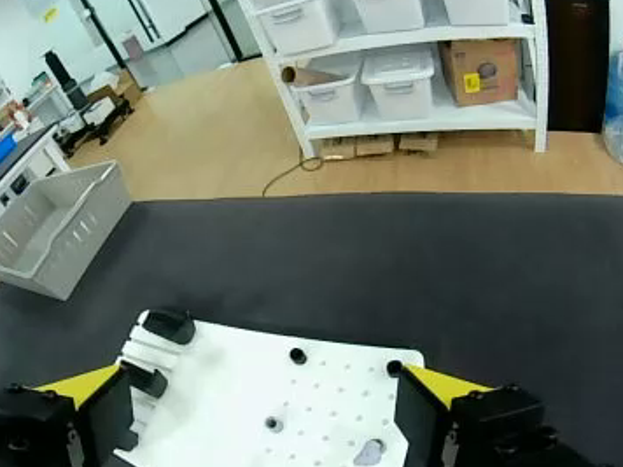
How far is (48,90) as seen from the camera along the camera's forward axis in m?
3.326

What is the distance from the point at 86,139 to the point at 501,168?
3.968 m

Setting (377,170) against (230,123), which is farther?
(230,123)

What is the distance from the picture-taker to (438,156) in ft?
5.246

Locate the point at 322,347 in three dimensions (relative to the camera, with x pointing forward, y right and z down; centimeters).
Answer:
(29.4, 1.0, 9.3)

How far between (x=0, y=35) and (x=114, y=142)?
8.890 feet

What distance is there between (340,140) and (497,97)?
81.2 cm

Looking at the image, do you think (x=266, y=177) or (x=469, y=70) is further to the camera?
(x=266, y=177)

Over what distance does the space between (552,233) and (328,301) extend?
226 mm

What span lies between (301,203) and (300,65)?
1338 mm

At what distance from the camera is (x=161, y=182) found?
221.1 cm

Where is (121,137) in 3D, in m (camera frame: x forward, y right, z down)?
(3.149, -1.805, -0.945)

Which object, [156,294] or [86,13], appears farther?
[86,13]

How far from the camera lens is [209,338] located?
330 millimetres

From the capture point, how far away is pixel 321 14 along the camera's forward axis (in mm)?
1219

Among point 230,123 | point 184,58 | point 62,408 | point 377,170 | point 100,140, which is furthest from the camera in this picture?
point 184,58

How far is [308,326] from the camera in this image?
31.8 cm

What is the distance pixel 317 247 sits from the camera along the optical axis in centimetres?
38.0

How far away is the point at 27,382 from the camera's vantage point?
0.361m

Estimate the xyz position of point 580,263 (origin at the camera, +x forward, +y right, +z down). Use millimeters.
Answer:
(270, 244, 25)

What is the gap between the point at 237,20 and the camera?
3.198 meters

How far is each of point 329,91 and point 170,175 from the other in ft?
3.988

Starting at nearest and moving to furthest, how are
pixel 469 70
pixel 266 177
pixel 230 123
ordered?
pixel 469 70 → pixel 266 177 → pixel 230 123
